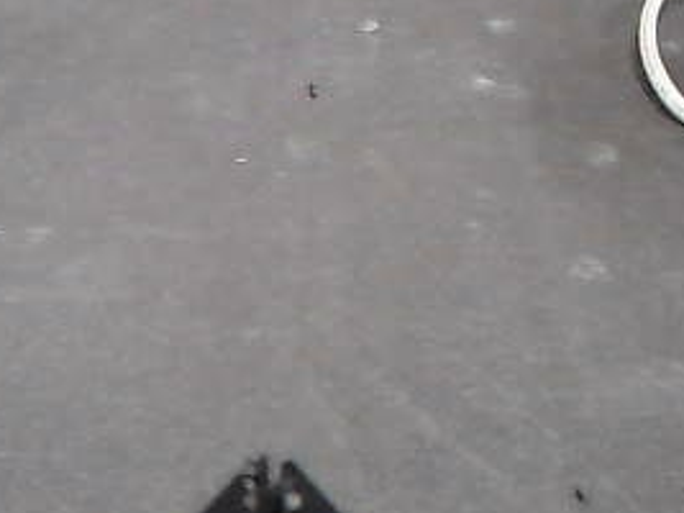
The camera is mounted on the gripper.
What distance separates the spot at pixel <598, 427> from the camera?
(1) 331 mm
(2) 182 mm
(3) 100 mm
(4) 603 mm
1

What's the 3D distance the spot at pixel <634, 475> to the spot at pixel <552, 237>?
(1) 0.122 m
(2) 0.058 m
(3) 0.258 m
1

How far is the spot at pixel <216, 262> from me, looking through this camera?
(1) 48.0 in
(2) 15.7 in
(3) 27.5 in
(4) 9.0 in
2

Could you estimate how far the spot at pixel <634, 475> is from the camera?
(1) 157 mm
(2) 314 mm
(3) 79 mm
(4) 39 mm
2

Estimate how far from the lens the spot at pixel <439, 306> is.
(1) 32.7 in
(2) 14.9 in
2

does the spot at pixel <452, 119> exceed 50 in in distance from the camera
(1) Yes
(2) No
2

